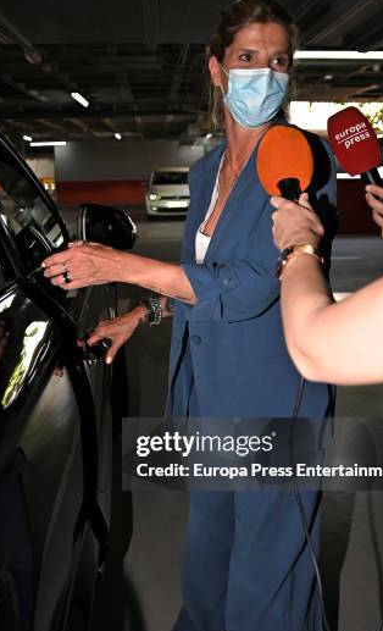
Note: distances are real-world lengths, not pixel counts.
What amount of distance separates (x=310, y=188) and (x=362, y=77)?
13160 millimetres

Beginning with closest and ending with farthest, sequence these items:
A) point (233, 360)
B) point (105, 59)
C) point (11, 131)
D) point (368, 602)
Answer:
point (233, 360)
point (368, 602)
point (105, 59)
point (11, 131)

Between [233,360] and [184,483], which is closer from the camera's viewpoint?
[233,360]

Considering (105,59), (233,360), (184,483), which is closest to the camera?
(233,360)

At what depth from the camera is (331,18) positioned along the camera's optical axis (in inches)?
259

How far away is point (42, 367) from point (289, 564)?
75 centimetres

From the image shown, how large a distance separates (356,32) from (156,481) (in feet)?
21.0

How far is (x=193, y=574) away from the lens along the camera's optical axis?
184 cm

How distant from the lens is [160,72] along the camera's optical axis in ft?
39.7

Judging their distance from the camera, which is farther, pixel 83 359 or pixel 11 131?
pixel 11 131

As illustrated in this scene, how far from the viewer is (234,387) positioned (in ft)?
5.00

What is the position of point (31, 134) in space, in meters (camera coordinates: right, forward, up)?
(-7.11, 28.77, 7.99)

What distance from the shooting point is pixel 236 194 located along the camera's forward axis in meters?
1.45

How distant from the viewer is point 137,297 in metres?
7.22

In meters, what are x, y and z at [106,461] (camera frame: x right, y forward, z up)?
(-0.25, 1.88, -0.43)

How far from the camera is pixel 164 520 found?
2.74 meters

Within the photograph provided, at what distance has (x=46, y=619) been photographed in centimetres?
100

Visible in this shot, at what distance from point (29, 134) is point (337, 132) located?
29258mm

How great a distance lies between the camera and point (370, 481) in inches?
117

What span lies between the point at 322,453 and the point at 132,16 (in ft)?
17.4

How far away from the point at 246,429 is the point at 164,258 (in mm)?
8789

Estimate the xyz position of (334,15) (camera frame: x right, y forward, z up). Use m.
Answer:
(1.41, 6.37, 2.95)

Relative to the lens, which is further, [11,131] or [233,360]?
[11,131]
